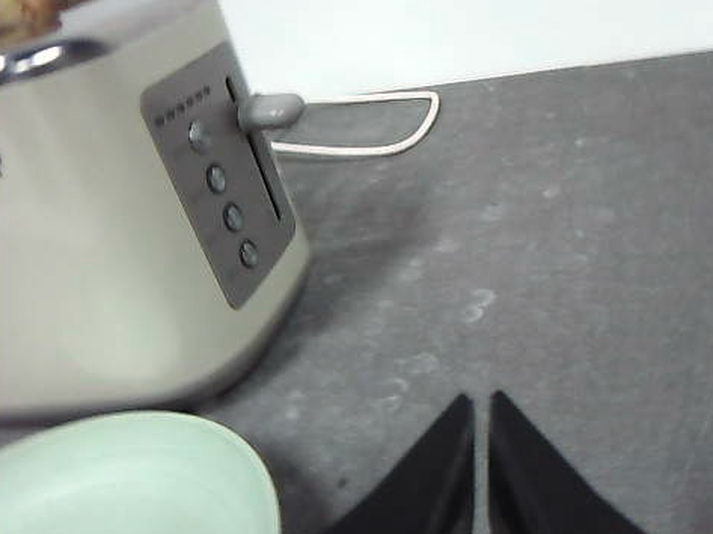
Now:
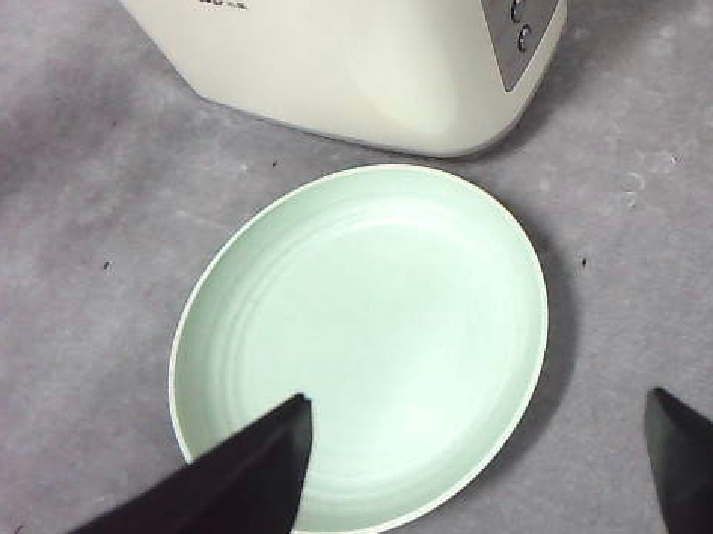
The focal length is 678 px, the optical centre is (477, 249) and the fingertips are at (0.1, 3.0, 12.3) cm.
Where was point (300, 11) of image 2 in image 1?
out of view
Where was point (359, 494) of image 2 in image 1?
out of view
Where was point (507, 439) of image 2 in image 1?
out of view
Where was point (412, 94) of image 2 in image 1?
[112, 325]
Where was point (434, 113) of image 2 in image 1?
[145, 348]
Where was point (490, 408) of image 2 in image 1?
out of view
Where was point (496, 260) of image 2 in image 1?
[223, 499]
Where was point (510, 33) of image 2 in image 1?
[226, 242]
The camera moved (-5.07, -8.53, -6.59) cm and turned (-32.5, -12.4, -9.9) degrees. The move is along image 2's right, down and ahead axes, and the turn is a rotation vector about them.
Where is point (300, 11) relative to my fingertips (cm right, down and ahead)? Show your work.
Match in image 1: out of view, so can't triangulate
Estimated depth: about 31.8 cm
Right of the camera = (x - centre x) * depth / focal length = (300 - 477) * 31.8 / 678 = -8.3 cm
Down from the camera = (y - centre y) * depth / focal length = (11 - 249) * 31.8 / 678 = -11.2 cm
From the fingertips = (right, down, depth) - fingertips = (-8.3, -11.2, 31.8) - (0.1, 3.0, 12.3) = (-8.4, -14.2, 19.5) cm
If I closed now, would that point be between the fingertips? no
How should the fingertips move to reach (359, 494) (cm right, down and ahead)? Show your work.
Match in image 1: out of view, so can't triangulate
Estimated depth: about 32.1 cm
Right of the camera = (x - centre x) * depth / focal length = (359 - 477) * 32.1 / 678 = -5.6 cm
Down from the camera = (y - centre y) * depth / focal length = (494 - 249) * 32.1 / 678 = 11.6 cm
From the fingertips = (right, down, depth) - fingertips = (-5.6, 11.6, 32.1) - (0.1, 3.0, 12.3) = (-5.7, 8.6, 19.8) cm
If I closed now, would that point be between the fingertips? no
